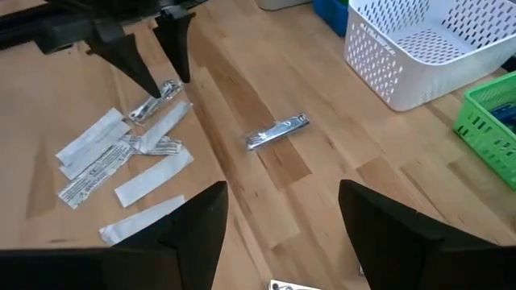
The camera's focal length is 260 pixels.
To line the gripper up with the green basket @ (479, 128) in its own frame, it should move 21.7 centimetres to the right and 2.4 centimetres down.
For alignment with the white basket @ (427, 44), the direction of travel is right.
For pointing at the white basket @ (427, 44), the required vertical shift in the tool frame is up.
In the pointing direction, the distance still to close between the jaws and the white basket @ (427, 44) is 32.3 centimetres.
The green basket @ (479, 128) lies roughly 27.5 centimetres from the fingertips.
